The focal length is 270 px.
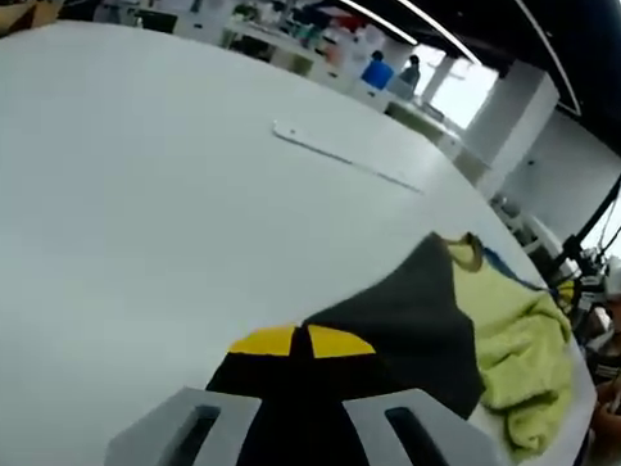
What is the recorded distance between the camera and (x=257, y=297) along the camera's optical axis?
0.168m

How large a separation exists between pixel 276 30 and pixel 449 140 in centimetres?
423.1

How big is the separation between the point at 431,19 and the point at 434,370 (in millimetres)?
5690

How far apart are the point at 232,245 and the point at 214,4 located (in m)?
2.218

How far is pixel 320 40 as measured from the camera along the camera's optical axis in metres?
4.493

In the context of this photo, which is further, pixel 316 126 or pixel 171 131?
pixel 316 126

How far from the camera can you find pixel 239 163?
0.266m

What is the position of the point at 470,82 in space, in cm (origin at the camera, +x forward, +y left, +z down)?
(406.8, -317.9, -284.6)

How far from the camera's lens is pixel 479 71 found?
3.882 meters

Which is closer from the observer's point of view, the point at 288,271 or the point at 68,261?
the point at 68,261

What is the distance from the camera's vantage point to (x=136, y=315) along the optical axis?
0.393ft

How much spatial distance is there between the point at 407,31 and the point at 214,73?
663.2cm

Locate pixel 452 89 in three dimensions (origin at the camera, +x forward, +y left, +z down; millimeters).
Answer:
(4417, -2915, -2830)

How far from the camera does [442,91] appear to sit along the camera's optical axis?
15.131 ft

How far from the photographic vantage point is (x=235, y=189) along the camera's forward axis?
0.766 feet

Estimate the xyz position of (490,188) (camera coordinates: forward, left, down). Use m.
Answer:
(3.478, -2.768, -0.628)

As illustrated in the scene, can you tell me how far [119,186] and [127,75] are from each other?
0.956ft

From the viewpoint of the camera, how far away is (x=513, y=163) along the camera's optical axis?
10.701 ft

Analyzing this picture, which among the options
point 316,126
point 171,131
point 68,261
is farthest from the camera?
point 316,126

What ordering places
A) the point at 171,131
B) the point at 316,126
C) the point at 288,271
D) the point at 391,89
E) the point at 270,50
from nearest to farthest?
1. the point at 288,271
2. the point at 171,131
3. the point at 316,126
4. the point at 391,89
5. the point at 270,50

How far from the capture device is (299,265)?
0.205 meters

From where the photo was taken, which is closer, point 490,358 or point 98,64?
point 490,358

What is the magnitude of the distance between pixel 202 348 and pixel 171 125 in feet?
0.808
